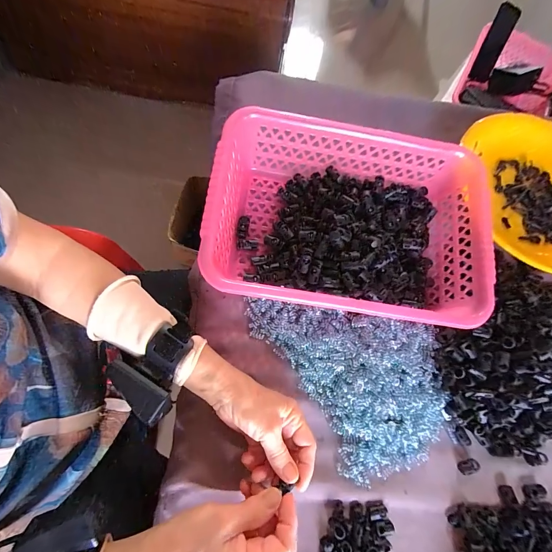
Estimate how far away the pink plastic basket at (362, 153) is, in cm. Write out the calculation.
Endpoints: (206, 196), (493, 243)
Real size ≈ 33.7 cm
Apparent size = sqrt((493 - 206)^2 + (243 - 196)^2) = 291 px
Focal length ≈ 290 px
Distance = focal length * real size / apparent size = 290 * 33.7 / 291 = 33.6 cm
